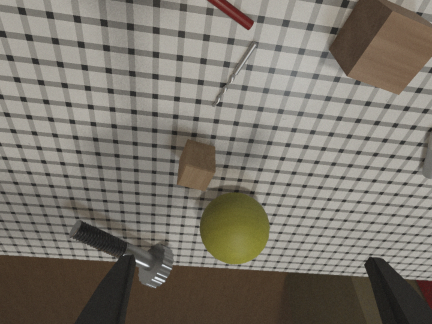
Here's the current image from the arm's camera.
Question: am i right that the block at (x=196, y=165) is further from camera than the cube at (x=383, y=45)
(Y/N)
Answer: Y

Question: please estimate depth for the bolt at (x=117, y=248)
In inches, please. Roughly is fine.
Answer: 13in

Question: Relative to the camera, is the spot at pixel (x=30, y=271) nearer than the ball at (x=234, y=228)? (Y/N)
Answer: N

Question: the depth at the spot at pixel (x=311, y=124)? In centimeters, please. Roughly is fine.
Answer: 25cm

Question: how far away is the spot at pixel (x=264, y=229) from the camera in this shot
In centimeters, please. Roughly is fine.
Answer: 27cm

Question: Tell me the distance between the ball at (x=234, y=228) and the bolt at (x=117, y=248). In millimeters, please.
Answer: 141mm

